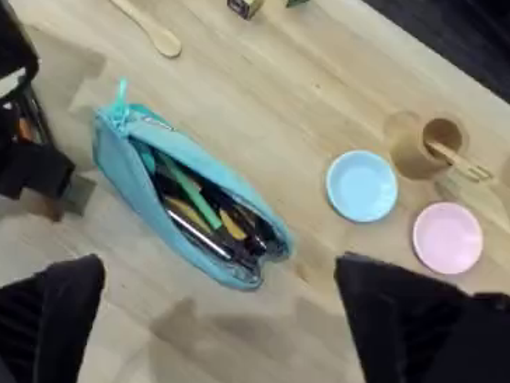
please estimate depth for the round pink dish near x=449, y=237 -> 564 mm
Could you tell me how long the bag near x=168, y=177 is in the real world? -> 213 mm
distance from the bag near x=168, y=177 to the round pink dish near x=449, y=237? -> 314 mm
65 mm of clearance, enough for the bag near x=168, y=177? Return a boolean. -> false
